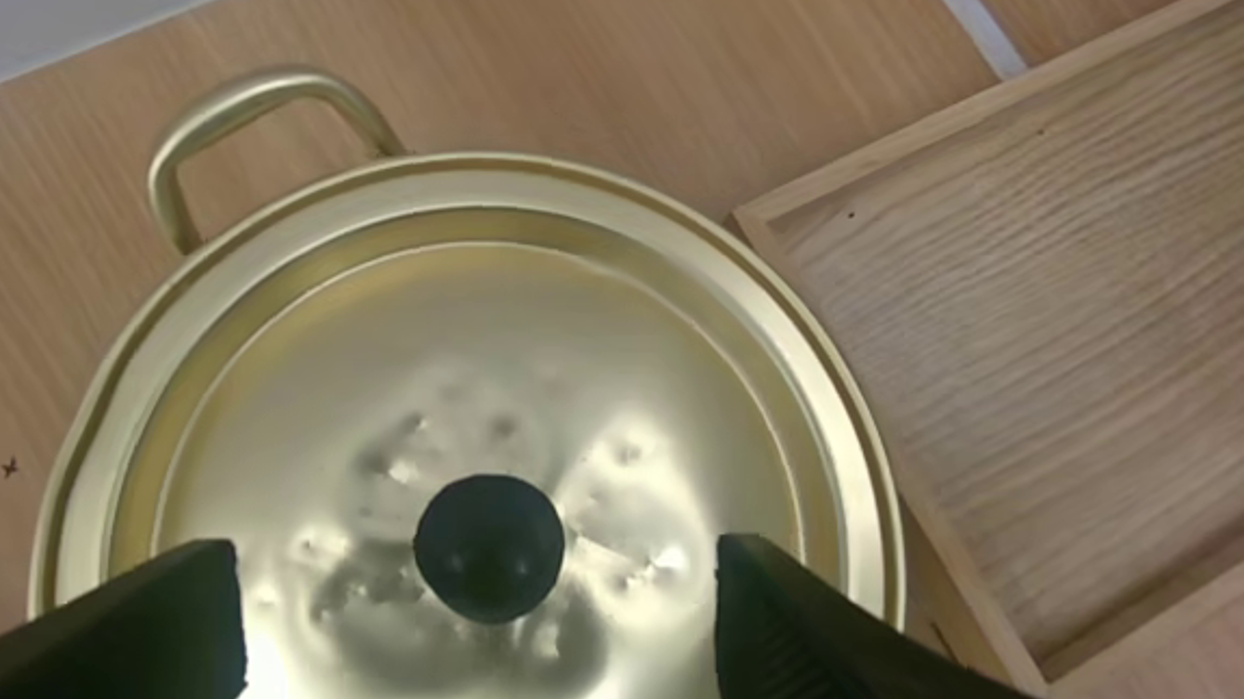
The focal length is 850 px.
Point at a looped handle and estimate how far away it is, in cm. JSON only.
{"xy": [252, 96], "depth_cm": 16.9}
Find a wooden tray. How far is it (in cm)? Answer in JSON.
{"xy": [1020, 265], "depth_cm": 26.4}
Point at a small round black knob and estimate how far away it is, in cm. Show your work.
Pixel: (492, 539)
Edge pixels: (424, 513), (555, 579)
Size in pixels = √((555 - 424)² + (579 - 513)²) = 147 px
True size ≈ 2.5 cm
Distance from the camera = focal length · true size / size in pixels = 850 · 2.5 / 147 = 14.5 cm
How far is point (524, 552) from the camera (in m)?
0.14
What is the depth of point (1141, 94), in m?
0.28
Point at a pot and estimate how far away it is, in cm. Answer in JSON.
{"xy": [531, 327], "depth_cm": 18.2}
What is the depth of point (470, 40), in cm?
27.9
